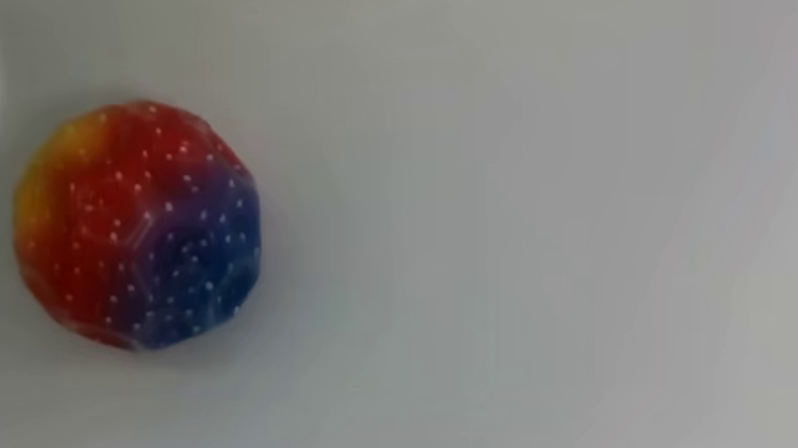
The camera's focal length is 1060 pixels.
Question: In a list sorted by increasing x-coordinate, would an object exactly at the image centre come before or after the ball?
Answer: after

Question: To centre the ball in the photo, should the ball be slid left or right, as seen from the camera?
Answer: right

